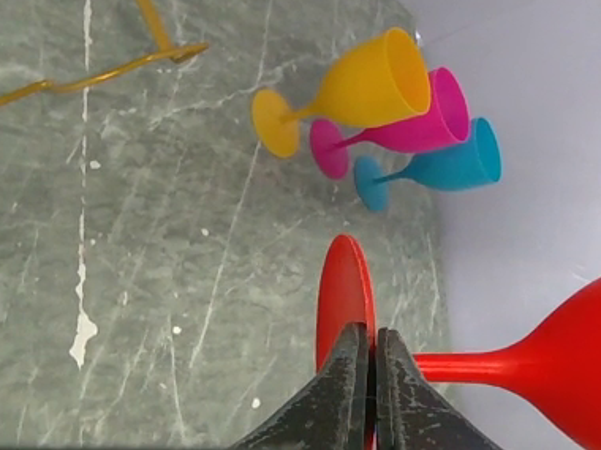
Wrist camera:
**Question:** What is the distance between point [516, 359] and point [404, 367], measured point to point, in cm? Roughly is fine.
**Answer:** Best guess: 8 centimeters.

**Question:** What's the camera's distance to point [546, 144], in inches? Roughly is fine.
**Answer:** Roughly 36 inches from the viewpoint.

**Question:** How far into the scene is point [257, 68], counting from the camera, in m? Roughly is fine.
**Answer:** It's 0.68 meters away.

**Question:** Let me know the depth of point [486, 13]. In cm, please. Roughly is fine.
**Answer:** Its depth is about 102 centimeters.

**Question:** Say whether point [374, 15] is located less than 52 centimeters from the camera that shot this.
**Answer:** No

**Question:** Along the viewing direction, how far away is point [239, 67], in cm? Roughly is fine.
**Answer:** I'd estimate 65 centimeters.

